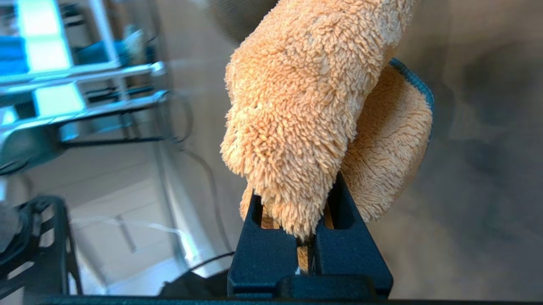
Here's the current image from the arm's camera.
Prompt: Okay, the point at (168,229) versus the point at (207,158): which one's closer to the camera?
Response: The point at (207,158).

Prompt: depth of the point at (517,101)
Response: 16.2 centimetres.

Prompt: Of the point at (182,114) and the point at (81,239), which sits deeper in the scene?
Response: The point at (81,239).

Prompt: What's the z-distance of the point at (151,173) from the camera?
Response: 220.9 centimetres.

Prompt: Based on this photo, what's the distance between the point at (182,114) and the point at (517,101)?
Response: 97.9 centimetres.

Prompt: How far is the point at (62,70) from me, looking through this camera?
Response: 88.2 centimetres.

